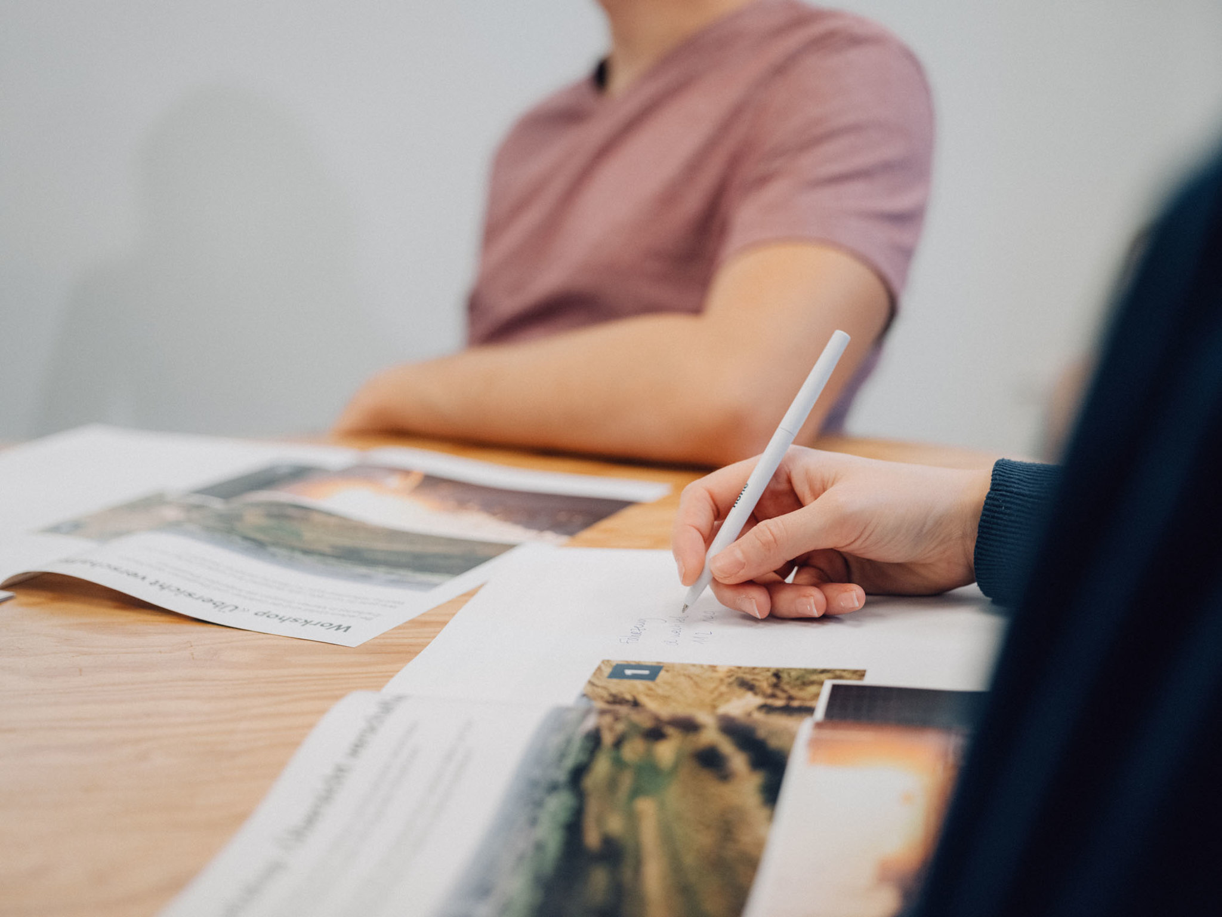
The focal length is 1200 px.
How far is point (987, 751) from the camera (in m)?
0.304
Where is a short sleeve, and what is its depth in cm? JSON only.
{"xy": [838, 151], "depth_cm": 86.7}
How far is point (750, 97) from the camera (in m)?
0.946
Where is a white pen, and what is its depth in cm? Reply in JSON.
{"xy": [771, 456], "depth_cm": 53.1}
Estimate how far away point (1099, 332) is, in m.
0.291
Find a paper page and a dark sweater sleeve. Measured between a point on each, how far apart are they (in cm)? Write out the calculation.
Paper page: at (650, 624), depth: about 53.3 cm
Dark sweater sleeve: at (1012, 526), depth: about 51.4 cm
Gap across the image: about 16.0 cm
Depth gap = 53.3 - 51.4 = 1.9 cm
Distance = sqrt(gap across the image^2 + depth gap^2) = sqrt(16.0^2 + 1.9^2) = 16.1 cm
